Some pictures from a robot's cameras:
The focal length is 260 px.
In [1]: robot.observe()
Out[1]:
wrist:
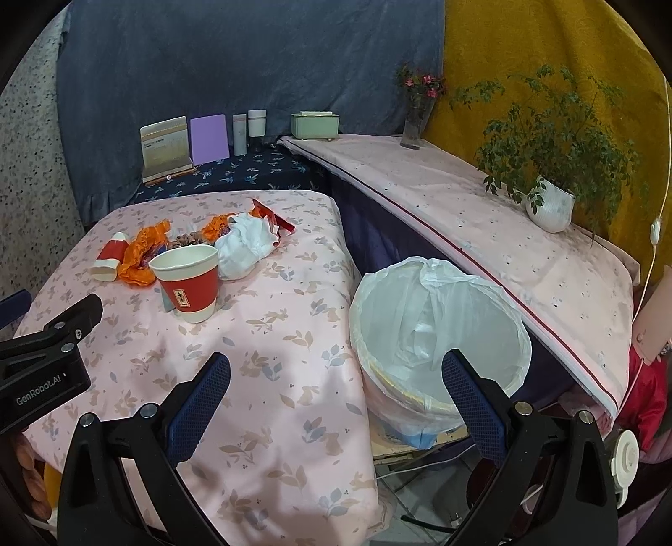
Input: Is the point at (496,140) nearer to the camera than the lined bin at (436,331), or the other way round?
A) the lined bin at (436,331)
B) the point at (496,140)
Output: A)
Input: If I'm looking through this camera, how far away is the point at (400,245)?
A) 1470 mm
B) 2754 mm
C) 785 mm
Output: C)
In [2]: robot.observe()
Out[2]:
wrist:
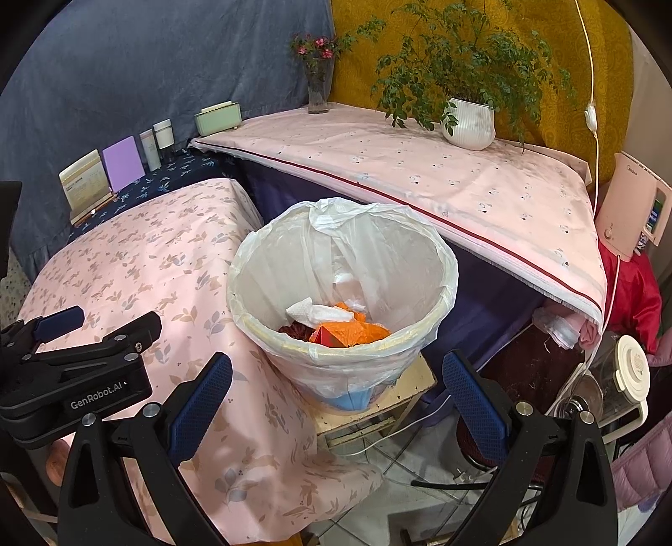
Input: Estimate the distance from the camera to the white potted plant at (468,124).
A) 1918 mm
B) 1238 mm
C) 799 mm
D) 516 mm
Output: D)
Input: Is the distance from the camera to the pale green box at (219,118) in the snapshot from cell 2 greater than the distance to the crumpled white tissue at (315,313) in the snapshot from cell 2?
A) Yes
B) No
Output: A)
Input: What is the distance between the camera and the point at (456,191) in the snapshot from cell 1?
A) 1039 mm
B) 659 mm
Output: B)
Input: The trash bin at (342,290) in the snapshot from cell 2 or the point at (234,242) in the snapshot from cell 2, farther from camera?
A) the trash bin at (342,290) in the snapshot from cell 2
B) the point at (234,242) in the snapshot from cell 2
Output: A)
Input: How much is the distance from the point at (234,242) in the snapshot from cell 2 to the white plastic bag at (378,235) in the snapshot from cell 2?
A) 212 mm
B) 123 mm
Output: A)
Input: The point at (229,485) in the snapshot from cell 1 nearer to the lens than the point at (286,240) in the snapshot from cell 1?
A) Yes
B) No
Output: A)
